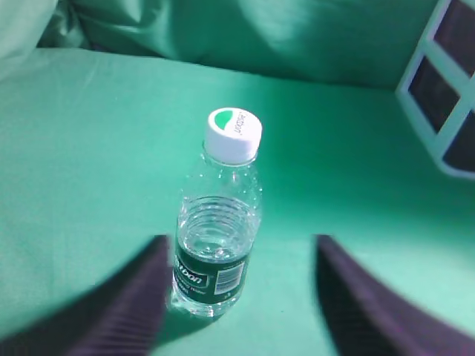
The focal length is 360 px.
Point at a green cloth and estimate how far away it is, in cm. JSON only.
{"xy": [358, 42], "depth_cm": 62.9}
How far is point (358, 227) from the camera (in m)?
0.419
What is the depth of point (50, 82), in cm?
55.6
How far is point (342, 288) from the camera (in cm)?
8.6
